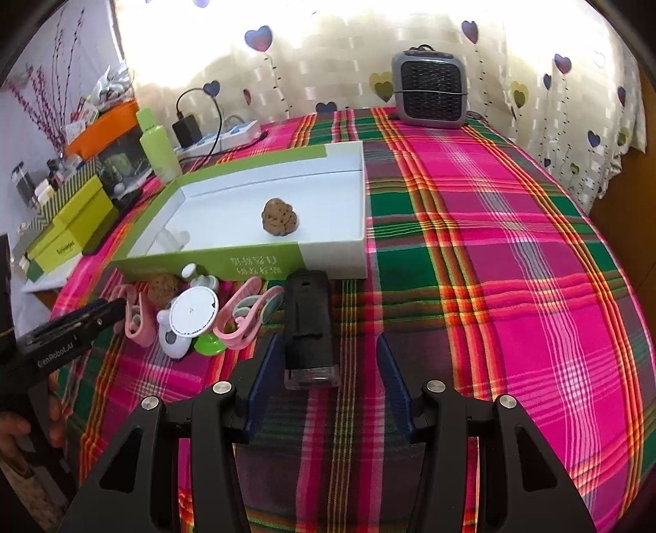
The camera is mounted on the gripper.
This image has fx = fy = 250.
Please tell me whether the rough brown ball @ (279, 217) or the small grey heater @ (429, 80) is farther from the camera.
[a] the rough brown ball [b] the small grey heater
b
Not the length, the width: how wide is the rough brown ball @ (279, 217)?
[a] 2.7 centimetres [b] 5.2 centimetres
a
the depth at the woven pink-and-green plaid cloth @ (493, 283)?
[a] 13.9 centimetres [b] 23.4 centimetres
a
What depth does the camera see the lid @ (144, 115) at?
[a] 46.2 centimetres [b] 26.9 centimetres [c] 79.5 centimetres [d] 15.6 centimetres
b
